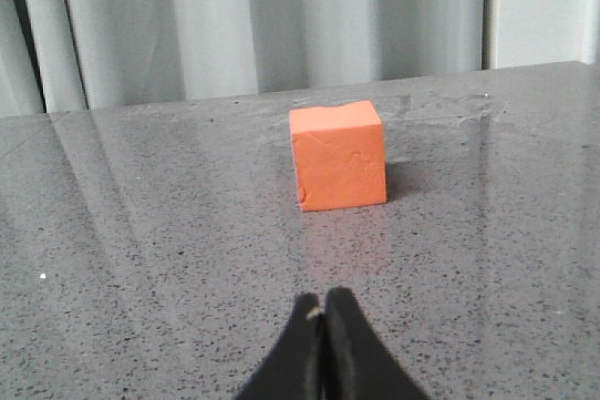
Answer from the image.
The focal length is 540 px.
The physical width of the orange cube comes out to 6.0 centimetres.
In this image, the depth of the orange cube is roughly 35.2 centimetres.
